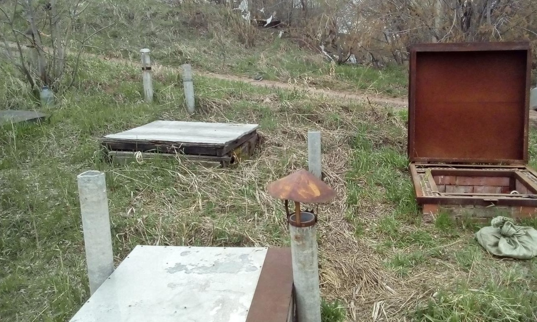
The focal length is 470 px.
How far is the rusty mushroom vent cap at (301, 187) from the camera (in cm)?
230.5
